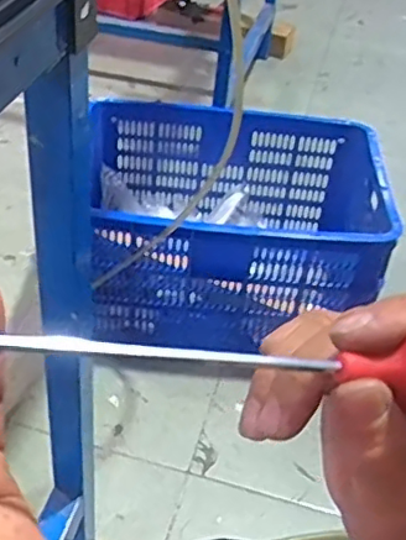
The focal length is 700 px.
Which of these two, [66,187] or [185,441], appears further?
[185,441]

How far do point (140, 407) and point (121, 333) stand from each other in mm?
156

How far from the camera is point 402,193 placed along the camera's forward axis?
1878 mm

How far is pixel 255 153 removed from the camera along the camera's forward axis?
4.944 ft

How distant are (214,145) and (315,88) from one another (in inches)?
37.57

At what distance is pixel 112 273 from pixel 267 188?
19.08 inches

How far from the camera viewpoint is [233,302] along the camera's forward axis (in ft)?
4.167

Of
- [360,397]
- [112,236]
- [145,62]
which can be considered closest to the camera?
[360,397]

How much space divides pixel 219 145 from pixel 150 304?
16.78 inches

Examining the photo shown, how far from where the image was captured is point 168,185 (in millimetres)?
1549

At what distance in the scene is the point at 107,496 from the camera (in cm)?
106.7

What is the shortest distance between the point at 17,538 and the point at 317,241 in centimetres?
99.0

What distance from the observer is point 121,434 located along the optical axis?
1165 mm

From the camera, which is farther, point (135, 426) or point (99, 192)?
point (99, 192)

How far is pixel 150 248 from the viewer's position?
47.24 inches

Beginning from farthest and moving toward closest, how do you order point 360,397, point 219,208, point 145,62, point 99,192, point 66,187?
point 145,62, point 219,208, point 99,192, point 66,187, point 360,397

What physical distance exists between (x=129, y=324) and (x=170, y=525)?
396mm

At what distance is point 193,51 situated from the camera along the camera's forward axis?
2309 millimetres

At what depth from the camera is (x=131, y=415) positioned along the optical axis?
1199 millimetres

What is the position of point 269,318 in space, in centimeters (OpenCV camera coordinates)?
(12.1, 8.8, 128.3)

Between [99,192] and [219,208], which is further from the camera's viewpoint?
[219,208]

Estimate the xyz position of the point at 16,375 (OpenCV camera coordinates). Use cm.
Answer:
(-33.6, 18.9, 124.3)

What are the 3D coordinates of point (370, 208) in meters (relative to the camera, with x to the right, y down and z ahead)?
(0.322, -0.119, 1.351)
